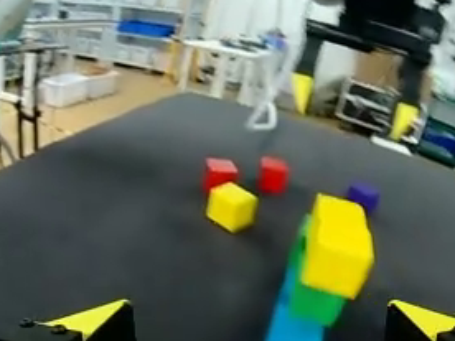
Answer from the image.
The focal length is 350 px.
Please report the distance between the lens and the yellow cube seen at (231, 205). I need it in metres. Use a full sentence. The estimated depth of the yellow cube seen at (231, 205) from the camera is 0.314 metres.
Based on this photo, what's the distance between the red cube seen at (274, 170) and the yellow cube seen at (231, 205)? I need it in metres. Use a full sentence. The estimated distance from the yellow cube seen at (231, 205) to the red cube seen at (274, 170) is 0.107 metres.
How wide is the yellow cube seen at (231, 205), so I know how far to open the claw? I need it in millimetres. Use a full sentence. The estimated width of the yellow cube seen at (231, 205) is 47 millimetres.
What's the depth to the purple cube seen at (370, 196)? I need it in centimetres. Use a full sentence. The camera is separated from the purple cube seen at (370, 196) by 40.4 centimetres.
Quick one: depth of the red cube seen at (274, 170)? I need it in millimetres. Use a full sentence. The distance between the lens and the red cube seen at (274, 170) is 407 millimetres.
